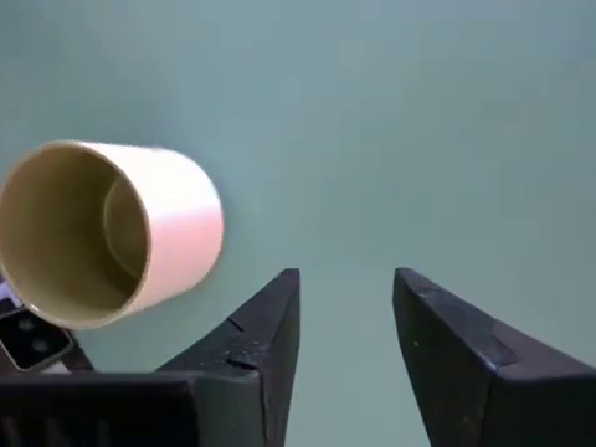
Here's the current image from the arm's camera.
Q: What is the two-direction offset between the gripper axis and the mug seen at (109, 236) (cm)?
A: left: 16.2 centimeters, down: 5.3 centimeters
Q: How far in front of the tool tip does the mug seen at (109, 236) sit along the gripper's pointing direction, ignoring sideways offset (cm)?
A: 16.9 centimeters
